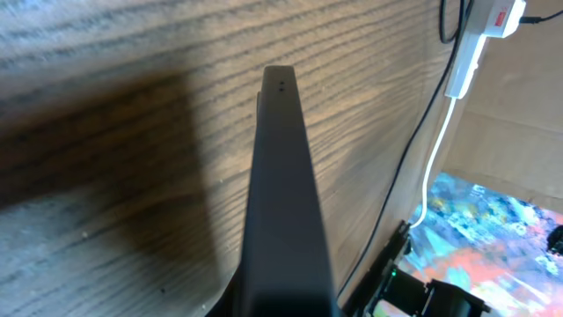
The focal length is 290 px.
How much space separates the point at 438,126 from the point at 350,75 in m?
0.43

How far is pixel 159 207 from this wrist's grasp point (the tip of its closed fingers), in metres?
0.05

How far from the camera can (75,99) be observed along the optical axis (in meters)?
0.07

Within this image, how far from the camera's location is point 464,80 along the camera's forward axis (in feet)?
1.52

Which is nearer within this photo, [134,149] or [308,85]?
[134,149]

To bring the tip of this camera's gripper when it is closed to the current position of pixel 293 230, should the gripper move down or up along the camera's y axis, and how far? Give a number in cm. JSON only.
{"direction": "up", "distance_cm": 2.2}

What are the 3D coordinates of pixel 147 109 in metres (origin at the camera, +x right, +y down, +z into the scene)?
(-0.043, -0.016, 0.091)

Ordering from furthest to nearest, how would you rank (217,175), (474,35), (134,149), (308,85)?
1. (474,35)
2. (308,85)
3. (217,175)
4. (134,149)

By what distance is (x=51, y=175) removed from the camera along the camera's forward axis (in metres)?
0.08

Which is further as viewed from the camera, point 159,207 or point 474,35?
point 474,35

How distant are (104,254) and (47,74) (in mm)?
60

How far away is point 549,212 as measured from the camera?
2.634ft

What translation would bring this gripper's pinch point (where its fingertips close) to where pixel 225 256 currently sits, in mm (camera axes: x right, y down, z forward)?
(-30, 19, 59)

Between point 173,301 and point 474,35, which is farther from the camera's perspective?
point 474,35

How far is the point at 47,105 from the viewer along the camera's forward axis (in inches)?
2.79

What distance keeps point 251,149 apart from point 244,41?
0.05 meters

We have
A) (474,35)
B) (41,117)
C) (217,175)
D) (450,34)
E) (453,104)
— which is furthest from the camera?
(453,104)

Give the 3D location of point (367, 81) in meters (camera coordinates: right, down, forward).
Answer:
(0.065, -0.059, 0.217)

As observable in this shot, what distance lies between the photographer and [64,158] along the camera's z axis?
78 millimetres

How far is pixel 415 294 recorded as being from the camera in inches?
2.69

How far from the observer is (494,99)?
2.540 feet

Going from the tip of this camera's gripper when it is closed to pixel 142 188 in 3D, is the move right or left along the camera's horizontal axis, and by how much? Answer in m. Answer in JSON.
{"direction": "left", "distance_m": 0.048}

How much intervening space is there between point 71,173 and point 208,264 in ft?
0.28

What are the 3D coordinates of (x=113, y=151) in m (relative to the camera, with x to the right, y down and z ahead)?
(-0.052, -0.002, 0.087)

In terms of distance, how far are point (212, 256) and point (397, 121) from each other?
0.836ft

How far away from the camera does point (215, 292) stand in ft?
0.52

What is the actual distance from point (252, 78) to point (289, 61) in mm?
26
